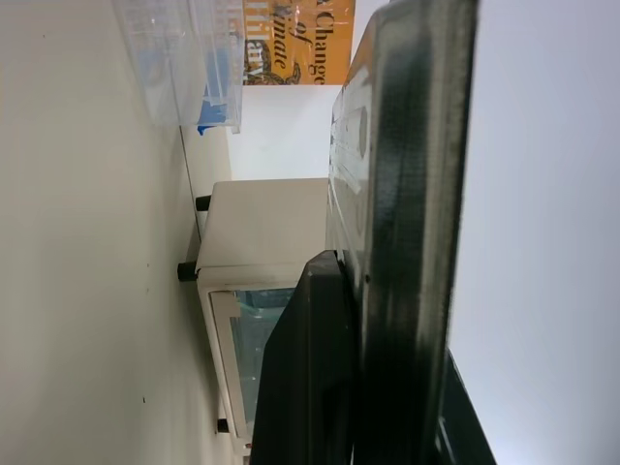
**Question:** From the camera, how far is point (203, 243) in cm? Number only.
**Answer:** 31.3

**Question:** Which is closer to the camera if you compare point (326, 316) and point (201, 195)?
**Answer:** point (326, 316)

**Question:** Find the distance between point (592, 194) and the camera. Give it in cm. Number only.
**Answer:** 73.7

**Question:** depth from camera for point (335, 330)
Give it in cm. Number only.
**Answer:** 6.4

**Question:** Which of point (340, 290) and point (597, 277) is at the greater distance from the camera?
**Answer:** point (597, 277)

**Question:** Between point (335, 330) and point (592, 194), what's the distance in cm? Number only.
**Answer:** 87.3

